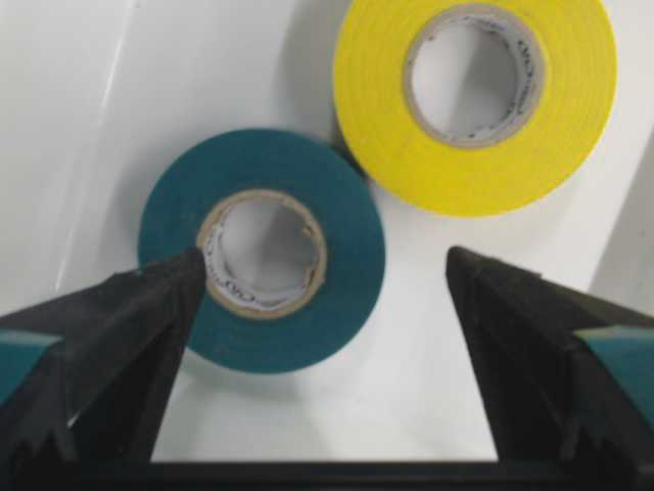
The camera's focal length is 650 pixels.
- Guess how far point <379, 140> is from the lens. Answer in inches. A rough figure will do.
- Around 7 in.
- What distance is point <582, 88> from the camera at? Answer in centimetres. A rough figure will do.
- Around 17 cm.
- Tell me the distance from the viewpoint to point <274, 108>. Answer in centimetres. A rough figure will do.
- Around 20 cm.
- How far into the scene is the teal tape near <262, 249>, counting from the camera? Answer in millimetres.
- Around 211 mm.
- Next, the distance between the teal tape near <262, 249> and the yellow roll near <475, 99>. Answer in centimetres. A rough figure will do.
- Around 8 cm.
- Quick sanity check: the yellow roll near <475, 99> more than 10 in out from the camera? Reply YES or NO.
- NO.
